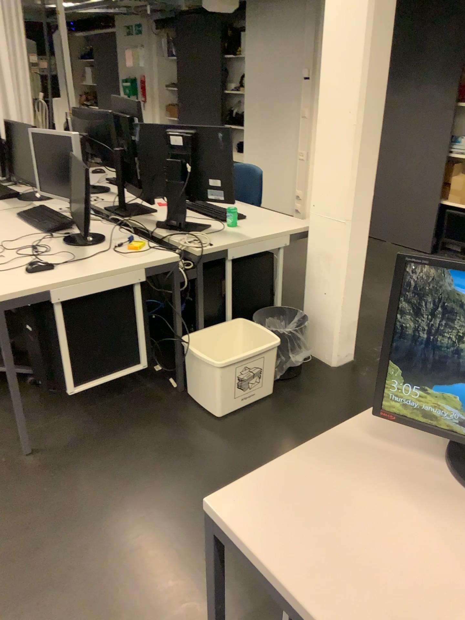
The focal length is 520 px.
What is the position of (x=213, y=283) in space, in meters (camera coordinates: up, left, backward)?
(0.10, 0.09, -2.60)

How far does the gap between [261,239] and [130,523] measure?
1455 mm

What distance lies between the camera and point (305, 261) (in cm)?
282

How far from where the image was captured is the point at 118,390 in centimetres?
262

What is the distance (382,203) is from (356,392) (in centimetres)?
267

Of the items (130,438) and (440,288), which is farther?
(130,438)

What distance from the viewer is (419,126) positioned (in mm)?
4414

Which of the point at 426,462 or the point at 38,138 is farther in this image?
the point at 38,138

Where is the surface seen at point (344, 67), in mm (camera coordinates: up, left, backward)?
(1047, -500, -2297)

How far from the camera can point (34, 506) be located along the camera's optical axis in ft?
6.28

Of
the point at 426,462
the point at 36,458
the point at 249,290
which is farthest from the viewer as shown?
the point at 249,290

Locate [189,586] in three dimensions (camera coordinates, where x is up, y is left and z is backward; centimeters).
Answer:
(-89, 13, -162)

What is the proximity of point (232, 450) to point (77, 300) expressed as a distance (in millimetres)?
917

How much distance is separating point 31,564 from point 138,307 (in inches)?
42.7

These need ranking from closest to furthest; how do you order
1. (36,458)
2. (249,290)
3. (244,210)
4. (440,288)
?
(440,288) → (36,458) → (249,290) → (244,210)

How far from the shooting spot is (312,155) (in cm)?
260

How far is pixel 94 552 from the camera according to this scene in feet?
5.69

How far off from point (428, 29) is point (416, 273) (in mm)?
4008

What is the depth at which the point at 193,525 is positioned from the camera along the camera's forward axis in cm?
183

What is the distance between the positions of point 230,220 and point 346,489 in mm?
2017

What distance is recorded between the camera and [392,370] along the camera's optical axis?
107 cm

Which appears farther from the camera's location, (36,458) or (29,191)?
(29,191)

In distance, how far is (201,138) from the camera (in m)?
2.57
